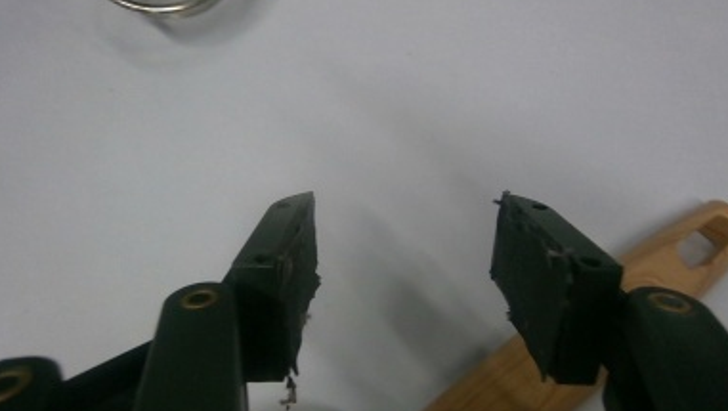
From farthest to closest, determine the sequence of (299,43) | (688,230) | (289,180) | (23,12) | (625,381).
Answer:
(23,12), (299,43), (289,180), (688,230), (625,381)

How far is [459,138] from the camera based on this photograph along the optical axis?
16.1 centimetres

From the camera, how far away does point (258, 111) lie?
0.177m

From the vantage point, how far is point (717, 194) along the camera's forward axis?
0.140m

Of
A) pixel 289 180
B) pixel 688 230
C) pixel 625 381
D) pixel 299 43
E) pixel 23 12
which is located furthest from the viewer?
pixel 23 12

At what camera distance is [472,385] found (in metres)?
0.110

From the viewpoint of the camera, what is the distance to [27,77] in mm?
204

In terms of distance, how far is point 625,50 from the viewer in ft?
0.547

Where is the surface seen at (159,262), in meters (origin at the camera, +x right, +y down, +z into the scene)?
(-0.077, 0.022, 0.156)

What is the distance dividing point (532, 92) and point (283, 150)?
10.2 centimetres

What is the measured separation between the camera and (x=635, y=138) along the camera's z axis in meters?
0.152

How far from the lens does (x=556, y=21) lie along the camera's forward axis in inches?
6.95

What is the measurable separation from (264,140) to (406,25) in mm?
82

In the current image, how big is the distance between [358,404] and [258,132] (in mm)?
111

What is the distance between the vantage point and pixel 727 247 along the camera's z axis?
12.0cm

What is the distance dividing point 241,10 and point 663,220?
20.0 centimetres

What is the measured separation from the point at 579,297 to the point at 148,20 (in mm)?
229

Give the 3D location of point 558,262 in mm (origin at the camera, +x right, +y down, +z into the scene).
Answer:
(34, 10, 72)

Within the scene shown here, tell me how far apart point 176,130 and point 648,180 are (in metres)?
0.186

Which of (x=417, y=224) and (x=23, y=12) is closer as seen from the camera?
(x=417, y=224)

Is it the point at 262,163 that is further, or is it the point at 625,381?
the point at 262,163

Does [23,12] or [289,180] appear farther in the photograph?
[23,12]

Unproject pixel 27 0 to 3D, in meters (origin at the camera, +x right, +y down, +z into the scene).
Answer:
(-0.185, -0.112, 0.228)
